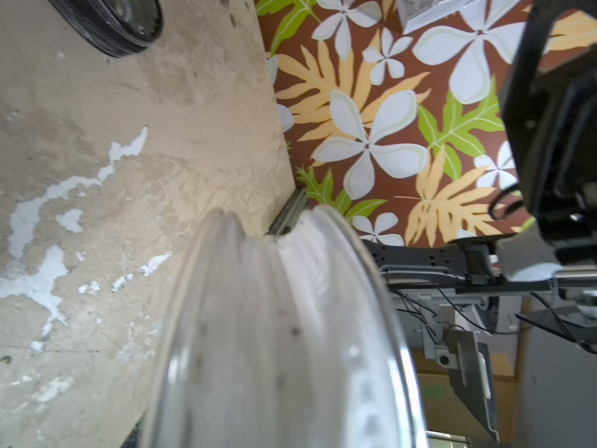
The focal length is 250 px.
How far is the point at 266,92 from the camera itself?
20.94 inches

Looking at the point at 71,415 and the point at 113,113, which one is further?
the point at 113,113

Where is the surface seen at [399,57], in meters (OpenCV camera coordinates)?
(0.213, -0.333, 0.561)

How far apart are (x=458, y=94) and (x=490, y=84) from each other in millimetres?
54

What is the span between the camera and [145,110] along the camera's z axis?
22.8cm

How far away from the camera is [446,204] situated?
660mm

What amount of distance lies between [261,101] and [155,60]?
0.912 feet

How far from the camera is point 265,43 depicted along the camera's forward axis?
612mm

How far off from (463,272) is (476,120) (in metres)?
0.32

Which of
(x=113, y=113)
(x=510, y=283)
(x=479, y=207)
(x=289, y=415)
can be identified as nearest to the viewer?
(x=289, y=415)

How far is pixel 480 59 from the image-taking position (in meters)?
0.53

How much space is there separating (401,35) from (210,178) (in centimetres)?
50.5

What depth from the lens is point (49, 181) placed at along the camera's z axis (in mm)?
150

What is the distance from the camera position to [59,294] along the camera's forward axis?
151 mm

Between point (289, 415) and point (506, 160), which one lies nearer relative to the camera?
point (289, 415)

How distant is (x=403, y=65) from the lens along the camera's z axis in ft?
1.85

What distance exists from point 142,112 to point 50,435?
0.23 m

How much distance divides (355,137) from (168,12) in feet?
1.55

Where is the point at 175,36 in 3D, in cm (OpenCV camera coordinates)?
(-14.2, -20.1, 27.9)

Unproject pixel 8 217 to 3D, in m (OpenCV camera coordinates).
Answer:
(-0.165, -0.003, 0.130)

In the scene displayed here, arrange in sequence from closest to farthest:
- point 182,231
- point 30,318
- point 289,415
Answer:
point 289,415 < point 30,318 < point 182,231

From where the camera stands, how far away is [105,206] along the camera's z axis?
18.4cm

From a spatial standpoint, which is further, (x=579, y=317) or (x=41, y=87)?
(x=579, y=317)
